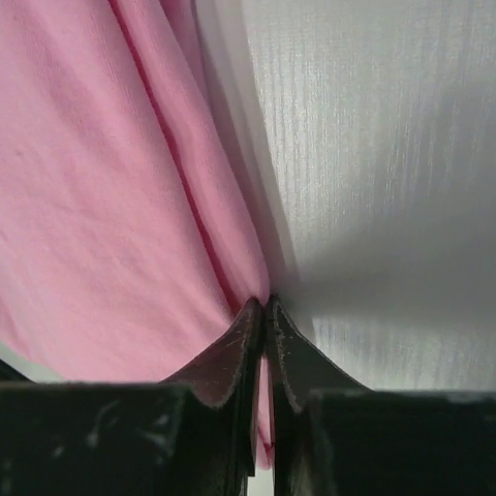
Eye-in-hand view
Prompt: Forward gap along the gripper's pointing direction between gripper tips and the pink cloth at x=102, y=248? Don't use digits.
Response: One inch.

Prompt: The pink cloth on the left side of the tool?
Response: Yes.

